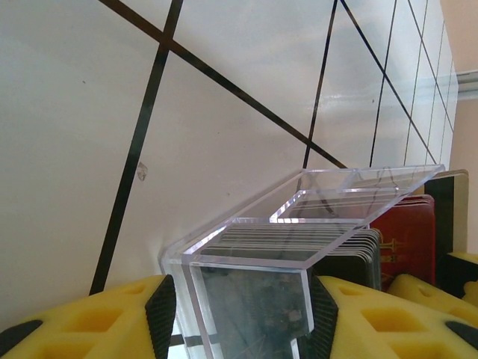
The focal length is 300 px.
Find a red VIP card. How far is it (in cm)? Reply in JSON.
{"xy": [405, 226], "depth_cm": 11.5}
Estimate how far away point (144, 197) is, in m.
0.10
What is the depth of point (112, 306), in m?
0.07
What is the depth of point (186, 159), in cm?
10.7
